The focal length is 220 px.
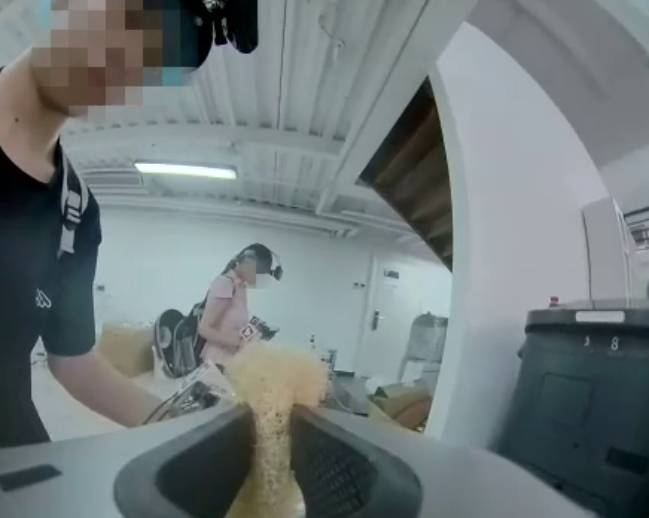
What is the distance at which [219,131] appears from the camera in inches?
76.89

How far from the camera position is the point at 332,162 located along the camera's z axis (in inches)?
96.46

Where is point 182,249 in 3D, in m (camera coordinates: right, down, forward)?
(-2.161, -0.212, 3.039)

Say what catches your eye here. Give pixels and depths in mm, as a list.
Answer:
- scrubber (273, 384): 92 mm

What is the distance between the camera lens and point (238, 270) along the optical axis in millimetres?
1067

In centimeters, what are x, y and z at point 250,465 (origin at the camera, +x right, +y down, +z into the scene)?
(-3.0, 9.5, 7.4)

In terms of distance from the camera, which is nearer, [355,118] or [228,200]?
[355,118]

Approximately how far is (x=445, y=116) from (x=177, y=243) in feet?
11.547

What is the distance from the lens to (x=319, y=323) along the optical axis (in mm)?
3334

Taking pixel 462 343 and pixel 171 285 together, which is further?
pixel 171 285

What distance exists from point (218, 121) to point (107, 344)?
2983 mm

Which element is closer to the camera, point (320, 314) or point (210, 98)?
point (210, 98)

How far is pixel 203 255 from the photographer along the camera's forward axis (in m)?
3.108

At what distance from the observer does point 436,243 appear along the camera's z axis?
2.441 m

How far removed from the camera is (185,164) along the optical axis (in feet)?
6.757

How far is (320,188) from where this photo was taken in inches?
118.71

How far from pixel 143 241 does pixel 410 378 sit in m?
3.951

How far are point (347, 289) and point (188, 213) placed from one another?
9.317 ft
